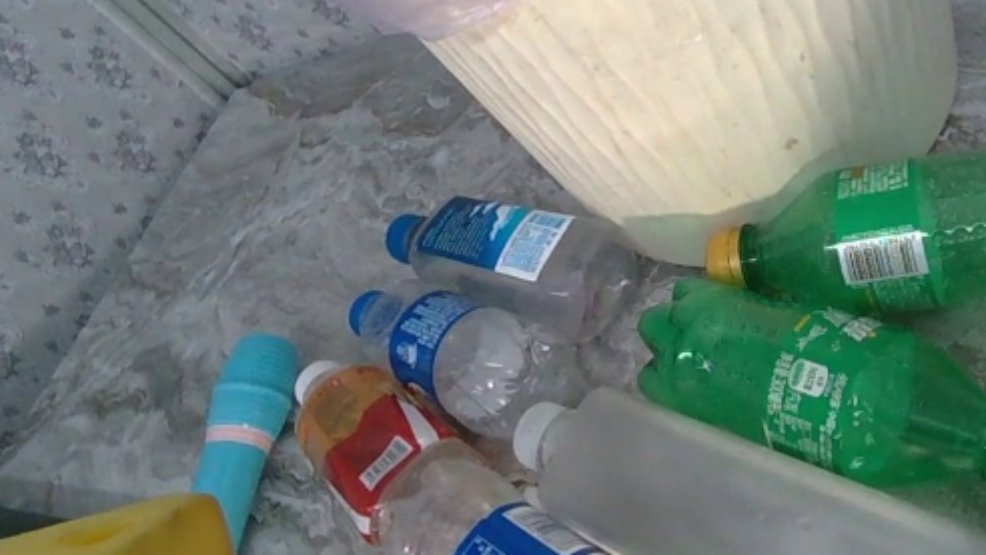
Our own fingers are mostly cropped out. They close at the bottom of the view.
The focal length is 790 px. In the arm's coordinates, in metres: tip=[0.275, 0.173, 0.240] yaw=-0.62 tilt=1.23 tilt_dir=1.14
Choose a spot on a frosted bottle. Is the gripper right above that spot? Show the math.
Frosted bottle: at (770, 525)
Where the gripper would land: below the image
Error right in the image ~ -0.030 m
Error up in the image ~ 0.063 m
Image right, in the arm's axes = (cos(yaw), sin(yaw)) = (cos(-0.62), sin(-0.62)) = (0.814, -0.581)
Image up, in the arm's axes = (-sin(yaw), cos(yaw)) = (0.581, 0.814)
Move = error right * image right + error up * image up = -0.030 * (0.814, -0.581) + 0.063 * (0.581, 0.814) = (0.012, 0.069) m
Target = tip + move = (0.275, 0.173) + (0.012, 0.069) = (0.287, 0.242) m
Distance to move = sqrt(0.012**2 + 0.069**2) = 0.070 m
Lined up (within 0.02 m)? 0.070 >= 0.02, so no
